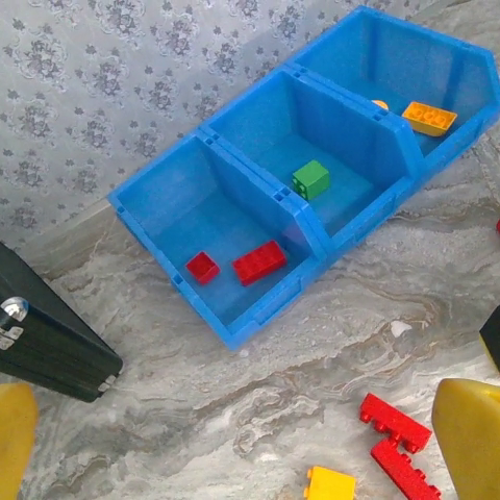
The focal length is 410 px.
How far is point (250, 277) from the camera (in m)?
0.516
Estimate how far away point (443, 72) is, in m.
0.537
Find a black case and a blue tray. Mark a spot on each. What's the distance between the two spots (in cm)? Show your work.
Black case: at (2, 292), depth ~ 35.3 cm
Blue tray: at (268, 301), depth ~ 45.6 cm
Offset in the image plane ~ 24.2 cm
Depth offset = 45.6 - 35.3 = 10.3 cm
Straight-line distance = sqrt(offset in the image plane**2 + depth offset**2) = sqrt(24.2**2 + 10.3**2) = 26.3 cm
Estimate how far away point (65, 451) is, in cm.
48.6
